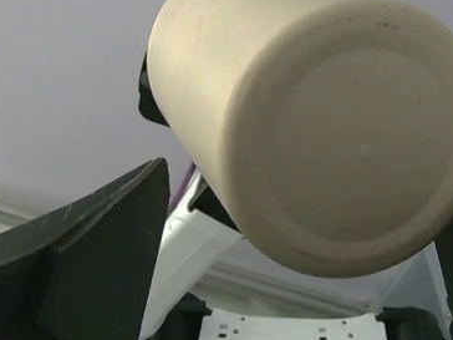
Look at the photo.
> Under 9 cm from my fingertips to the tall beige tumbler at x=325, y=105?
Yes
